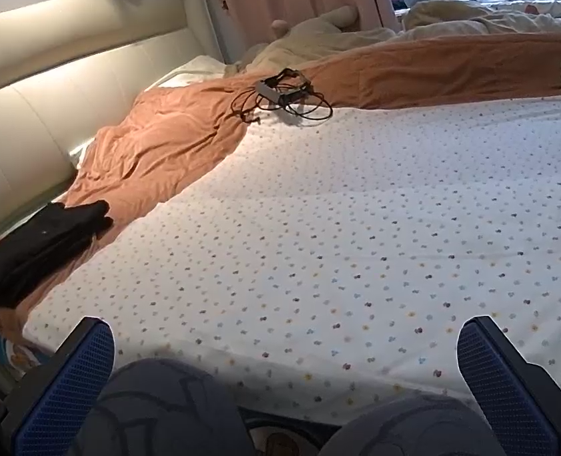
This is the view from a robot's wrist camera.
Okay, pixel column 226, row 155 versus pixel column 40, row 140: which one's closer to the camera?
pixel column 226, row 155

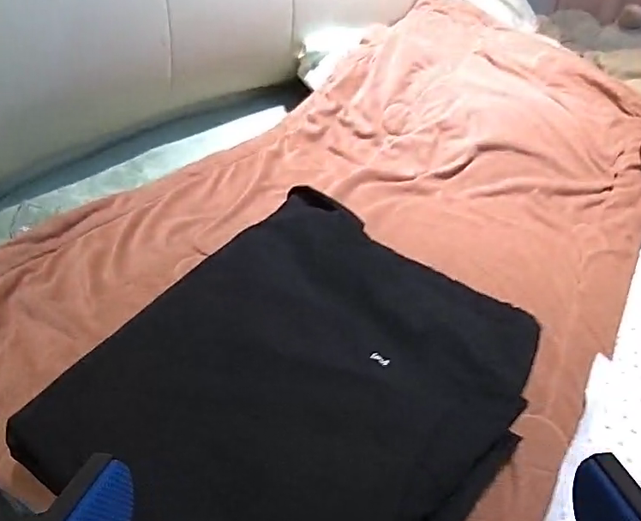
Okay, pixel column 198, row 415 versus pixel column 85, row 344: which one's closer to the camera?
pixel column 198, row 415

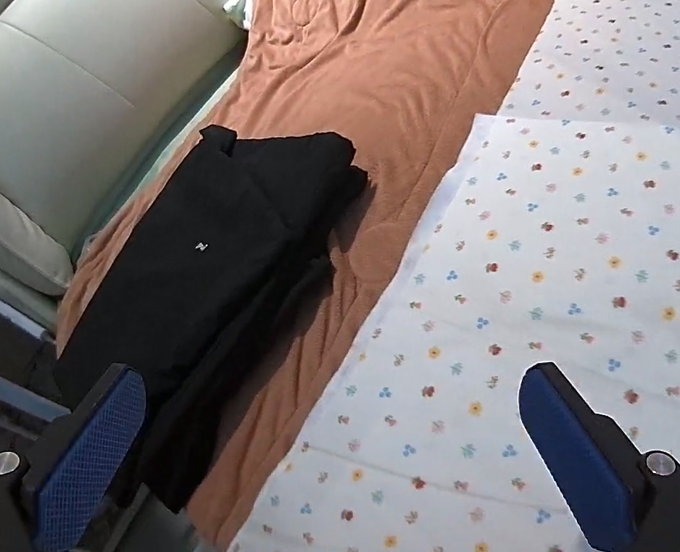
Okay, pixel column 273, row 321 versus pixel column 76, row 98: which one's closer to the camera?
pixel column 273, row 321

